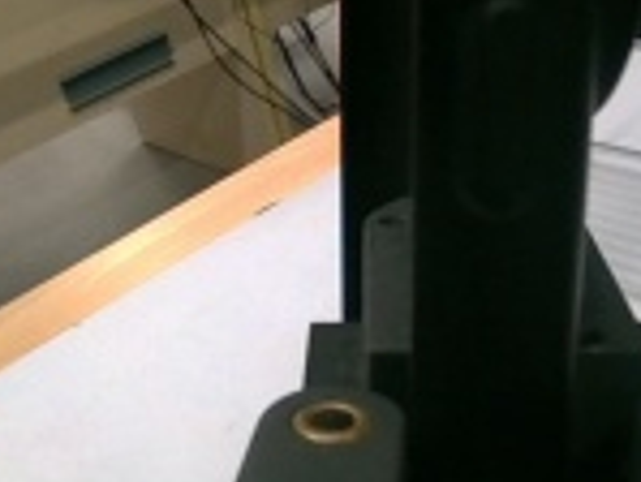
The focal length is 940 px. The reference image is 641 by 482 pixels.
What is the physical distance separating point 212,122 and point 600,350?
1927 mm

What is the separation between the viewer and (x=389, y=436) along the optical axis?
73 millimetres

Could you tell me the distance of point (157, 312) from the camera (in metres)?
0.476

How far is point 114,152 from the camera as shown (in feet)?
7.551

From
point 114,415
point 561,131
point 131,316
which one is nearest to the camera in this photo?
point 561,131

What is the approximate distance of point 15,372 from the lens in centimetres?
46.1

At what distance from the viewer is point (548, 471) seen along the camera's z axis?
0.242 feet

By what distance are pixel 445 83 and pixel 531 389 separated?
0.025m

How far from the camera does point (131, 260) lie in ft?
1.853

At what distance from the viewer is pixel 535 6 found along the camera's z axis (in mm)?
63

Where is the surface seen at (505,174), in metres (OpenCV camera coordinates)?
(0.013, -0.005, 0.066)

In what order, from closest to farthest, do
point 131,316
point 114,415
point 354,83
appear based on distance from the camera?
point 354,83 < point 114,415 < point 131,316

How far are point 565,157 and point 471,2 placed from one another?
0.013m

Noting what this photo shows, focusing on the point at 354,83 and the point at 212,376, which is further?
the point at 212,376

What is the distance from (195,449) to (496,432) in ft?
1.060

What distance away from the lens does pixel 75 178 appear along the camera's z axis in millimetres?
2224

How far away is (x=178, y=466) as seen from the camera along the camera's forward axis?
37.6cm

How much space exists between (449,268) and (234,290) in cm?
41.2

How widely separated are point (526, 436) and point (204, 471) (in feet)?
1.029

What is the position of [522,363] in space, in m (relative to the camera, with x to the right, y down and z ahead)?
(0.016, 0.009, 0.071)

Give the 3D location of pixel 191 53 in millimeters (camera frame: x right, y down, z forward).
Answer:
(-230, -338, 1694)
